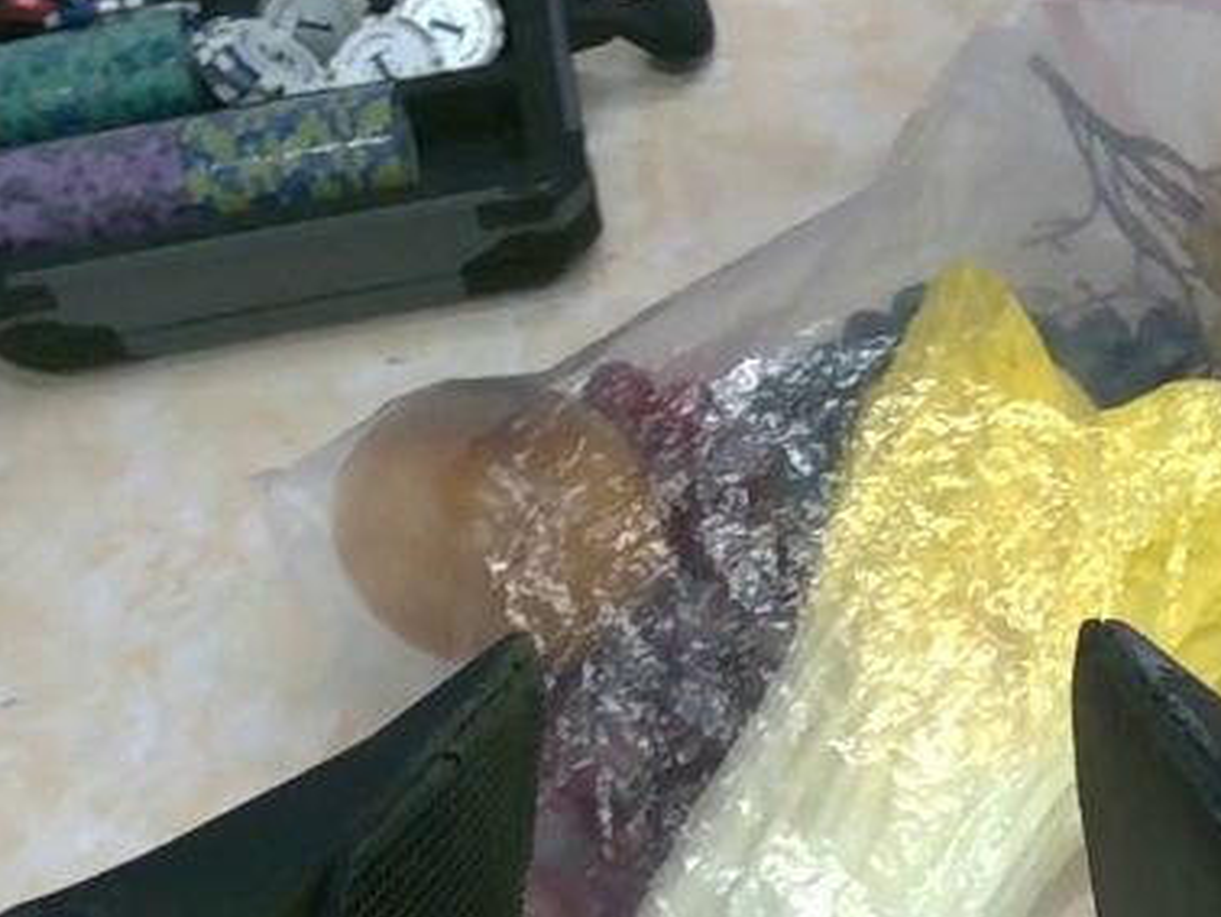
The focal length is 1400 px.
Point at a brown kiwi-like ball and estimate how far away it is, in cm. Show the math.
Position in the image: (503, 533)
Edges: (334, 525), (658, 516)
Span in the image = √((658 − 334)² + (525 − 516)²) = 324 px
True span ≈ 7.4 cm
Distance = focal length × true span / span in the image = 1400 × 7.4 / 324 = 32.0 cm
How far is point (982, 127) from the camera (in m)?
0.460
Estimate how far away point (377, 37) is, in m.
0.496
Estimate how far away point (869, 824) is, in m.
0.291
